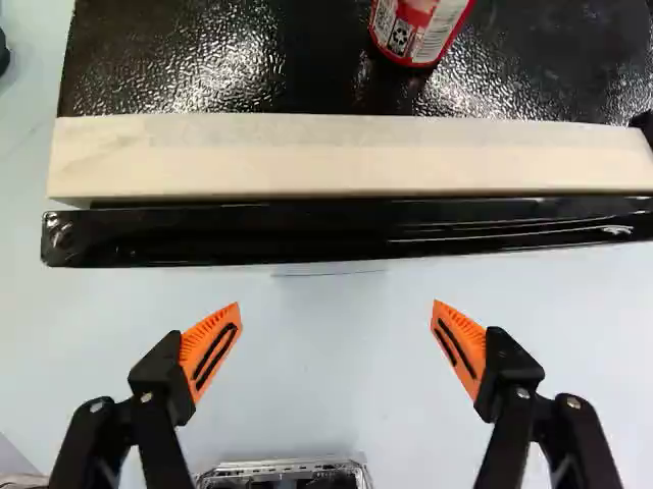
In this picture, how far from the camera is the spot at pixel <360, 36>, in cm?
Estimated at 16.3 centimeters.

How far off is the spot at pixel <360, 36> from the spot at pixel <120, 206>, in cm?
I'd say 18.8 centimeters.

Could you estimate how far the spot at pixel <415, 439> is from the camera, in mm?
Looks like 914 millimeters.

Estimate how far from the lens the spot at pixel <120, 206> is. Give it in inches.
Around 5.6 inches.

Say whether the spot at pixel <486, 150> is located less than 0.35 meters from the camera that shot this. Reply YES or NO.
YES

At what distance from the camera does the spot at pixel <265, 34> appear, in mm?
The camera is 156 millimeters from the spot at pixel <265, 34>.

